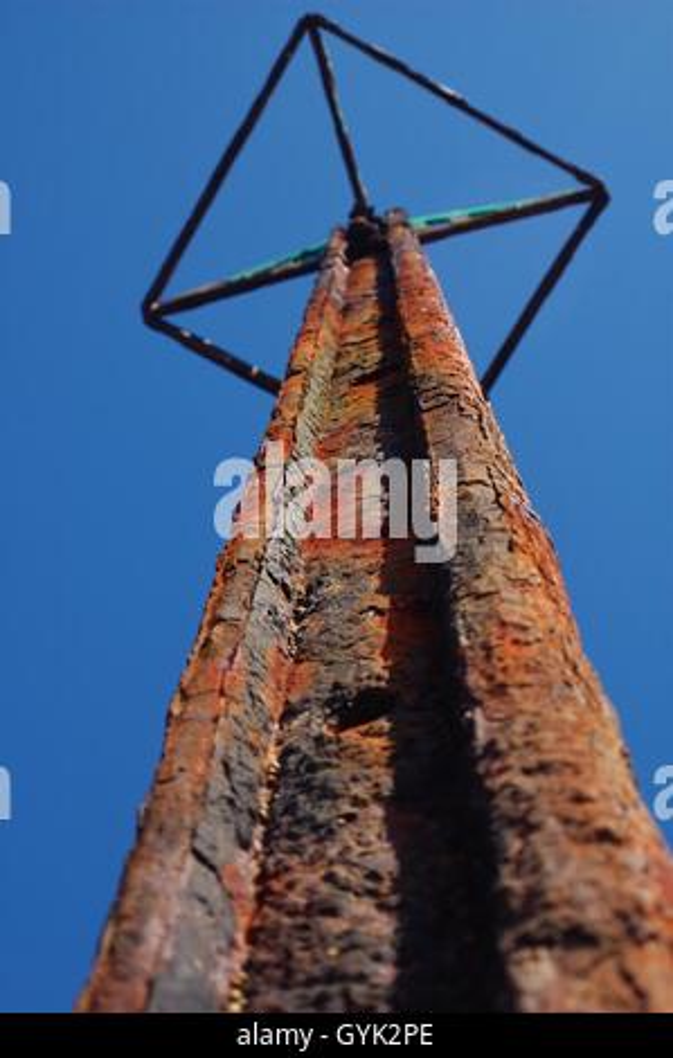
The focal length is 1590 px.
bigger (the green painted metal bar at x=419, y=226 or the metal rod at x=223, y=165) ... green painted metal bar
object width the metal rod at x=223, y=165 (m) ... 0.02
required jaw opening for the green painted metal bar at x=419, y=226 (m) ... 0.04
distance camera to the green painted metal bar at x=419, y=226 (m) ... 2.91
